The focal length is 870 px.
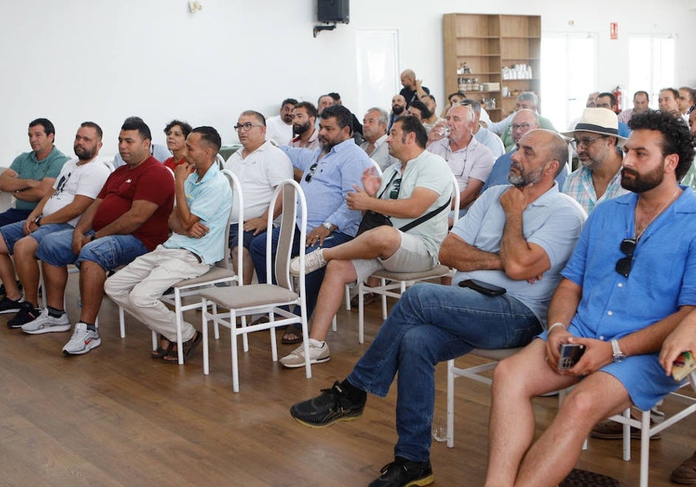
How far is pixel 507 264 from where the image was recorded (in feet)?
9.67

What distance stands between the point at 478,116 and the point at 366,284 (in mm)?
2373

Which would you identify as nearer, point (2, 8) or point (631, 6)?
point (2, 8)

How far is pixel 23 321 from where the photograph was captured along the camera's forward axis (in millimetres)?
5328

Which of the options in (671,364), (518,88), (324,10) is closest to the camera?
(671,364)

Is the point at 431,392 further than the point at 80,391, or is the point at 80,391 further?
the point at 80,391

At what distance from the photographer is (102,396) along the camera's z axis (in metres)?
4.02

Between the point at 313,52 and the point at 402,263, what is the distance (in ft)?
25.0

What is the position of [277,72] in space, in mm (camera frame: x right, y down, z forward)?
(-884, -2152, 11027)

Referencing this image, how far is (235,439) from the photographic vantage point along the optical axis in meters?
3.40

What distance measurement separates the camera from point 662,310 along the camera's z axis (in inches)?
99.4

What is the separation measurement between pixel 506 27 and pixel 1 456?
37.5 feet

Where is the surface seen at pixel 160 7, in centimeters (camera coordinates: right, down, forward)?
(-213, -269, 1006)

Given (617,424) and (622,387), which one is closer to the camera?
(622,387)

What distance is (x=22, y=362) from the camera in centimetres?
460

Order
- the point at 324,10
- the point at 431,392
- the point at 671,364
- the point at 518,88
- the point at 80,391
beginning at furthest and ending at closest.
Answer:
the point at 518,88 > the point at 324,10 > the point at 80,391 > the point at 431,392 > the point at 671,364

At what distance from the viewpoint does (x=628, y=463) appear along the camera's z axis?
3.00m

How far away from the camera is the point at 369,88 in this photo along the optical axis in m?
12.1

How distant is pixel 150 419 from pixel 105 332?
1.60 meters

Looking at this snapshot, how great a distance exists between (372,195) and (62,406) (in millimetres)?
1761

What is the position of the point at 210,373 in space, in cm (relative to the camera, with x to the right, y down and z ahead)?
(-67, 64, 428)

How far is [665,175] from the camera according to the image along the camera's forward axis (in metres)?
2.60

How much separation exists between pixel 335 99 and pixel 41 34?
3152 millimetres
